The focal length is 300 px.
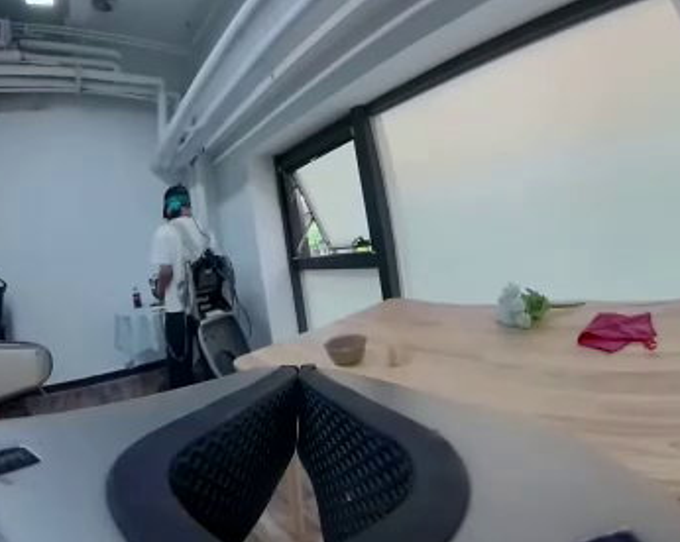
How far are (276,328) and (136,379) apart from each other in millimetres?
1424

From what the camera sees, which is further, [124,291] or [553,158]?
[124,291]

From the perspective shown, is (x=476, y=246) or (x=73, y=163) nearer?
(x=476, y=246)

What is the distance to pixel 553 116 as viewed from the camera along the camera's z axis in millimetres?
969

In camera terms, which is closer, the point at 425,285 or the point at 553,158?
the point at 553,158

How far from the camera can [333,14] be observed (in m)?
0.946

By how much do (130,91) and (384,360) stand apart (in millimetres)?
2912

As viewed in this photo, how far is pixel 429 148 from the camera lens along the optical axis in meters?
1.403

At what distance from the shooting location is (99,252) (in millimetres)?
2057

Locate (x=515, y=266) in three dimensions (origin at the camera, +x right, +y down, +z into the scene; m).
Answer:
(0.774, -0.001, 1.236)

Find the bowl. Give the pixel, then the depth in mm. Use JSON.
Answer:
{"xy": [346, 350], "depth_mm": 741}

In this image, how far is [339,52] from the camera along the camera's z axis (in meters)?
1.194

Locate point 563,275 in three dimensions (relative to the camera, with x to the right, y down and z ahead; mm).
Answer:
(916, 51, 1100)

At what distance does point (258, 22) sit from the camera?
884mm

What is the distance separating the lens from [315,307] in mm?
2276

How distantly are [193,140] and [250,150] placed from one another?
0.495 meters

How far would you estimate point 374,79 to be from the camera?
1216 millimetres

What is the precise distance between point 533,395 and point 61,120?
336.9cm
